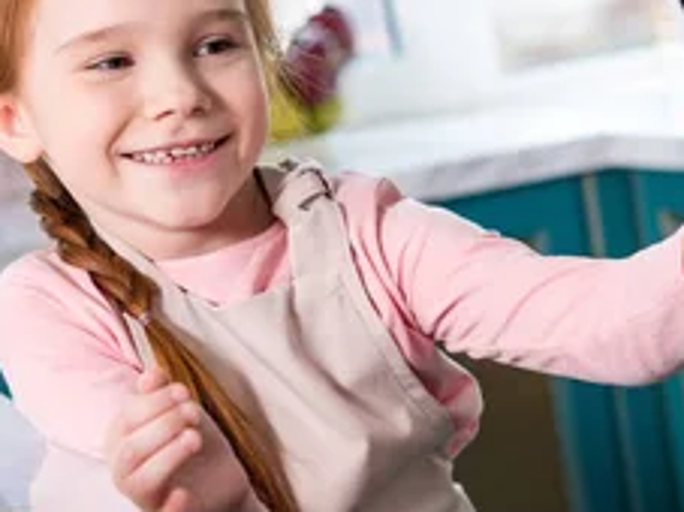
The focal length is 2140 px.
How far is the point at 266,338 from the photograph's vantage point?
1.49 metres

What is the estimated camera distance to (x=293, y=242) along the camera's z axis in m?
1.54

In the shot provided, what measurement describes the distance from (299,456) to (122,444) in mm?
282

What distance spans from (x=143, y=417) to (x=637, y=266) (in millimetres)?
379

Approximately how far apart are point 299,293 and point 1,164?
1.55 metres

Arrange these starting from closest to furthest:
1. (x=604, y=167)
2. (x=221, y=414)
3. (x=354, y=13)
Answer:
(x=221, y=414), (x=604, y=167), (x=354, y=13)

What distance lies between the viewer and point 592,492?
270 centimetres

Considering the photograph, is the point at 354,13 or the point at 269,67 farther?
the point at 354,13

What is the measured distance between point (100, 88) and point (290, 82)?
1328 millimetres

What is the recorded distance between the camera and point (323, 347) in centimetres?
150

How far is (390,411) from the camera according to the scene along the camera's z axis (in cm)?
149

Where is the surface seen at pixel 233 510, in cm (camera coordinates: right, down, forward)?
(-6, 15, 128)

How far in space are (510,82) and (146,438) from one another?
2258 mm

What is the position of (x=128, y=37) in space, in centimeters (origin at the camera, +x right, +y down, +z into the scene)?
(-15, -15, 149)

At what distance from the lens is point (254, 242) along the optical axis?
156cm

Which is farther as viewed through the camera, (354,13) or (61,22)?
(354,13)

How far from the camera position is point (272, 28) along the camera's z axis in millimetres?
1669

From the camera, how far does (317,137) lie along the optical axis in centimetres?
304

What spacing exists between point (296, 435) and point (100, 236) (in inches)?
9.3

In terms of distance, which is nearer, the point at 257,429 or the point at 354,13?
the point at 257,429

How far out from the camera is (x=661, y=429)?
2673mm

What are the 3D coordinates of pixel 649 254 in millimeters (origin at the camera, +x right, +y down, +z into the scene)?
(203, -1, 1402)

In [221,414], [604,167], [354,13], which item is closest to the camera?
[221,414]
